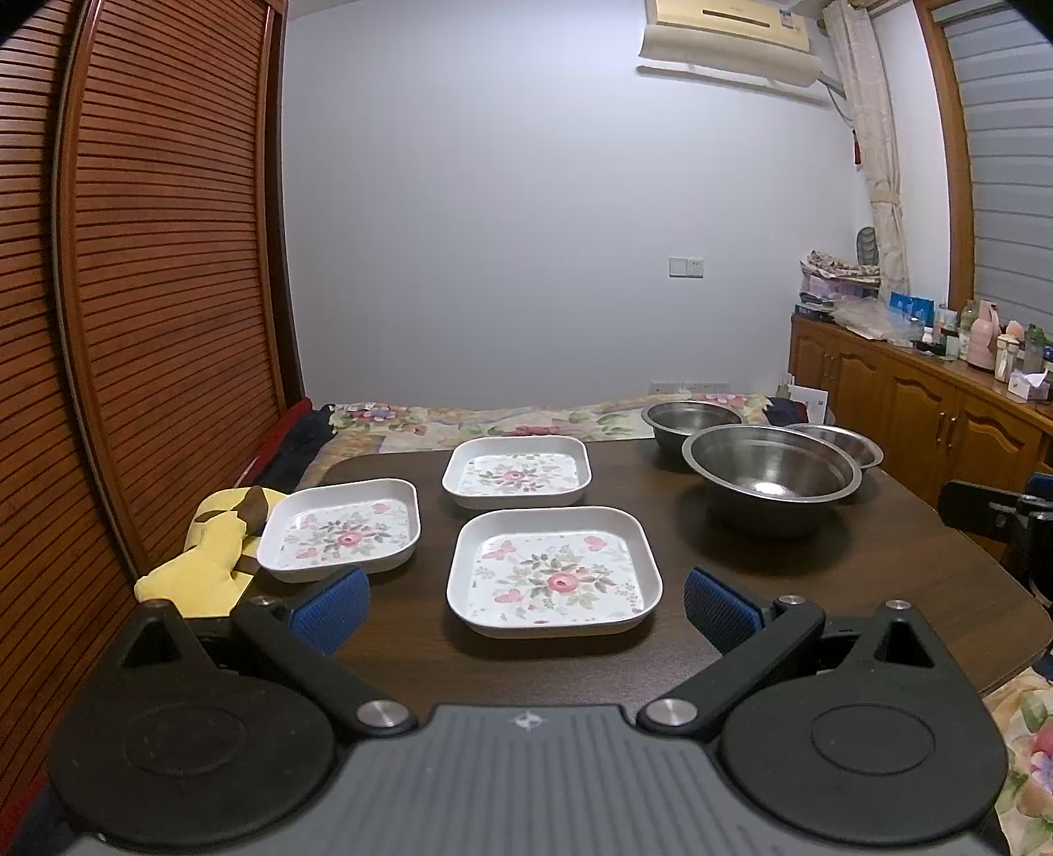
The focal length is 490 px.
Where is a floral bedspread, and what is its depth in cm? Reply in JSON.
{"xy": [370, 426], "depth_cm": 140.5}
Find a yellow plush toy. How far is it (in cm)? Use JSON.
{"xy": [206, 577], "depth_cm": 45.2}
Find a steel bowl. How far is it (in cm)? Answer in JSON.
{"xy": [802, 477], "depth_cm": 45.4}
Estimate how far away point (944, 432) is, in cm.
116.5
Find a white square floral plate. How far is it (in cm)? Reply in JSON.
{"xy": [532, 571], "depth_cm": 37.9}
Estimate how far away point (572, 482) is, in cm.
52.0
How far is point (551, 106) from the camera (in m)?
1.805
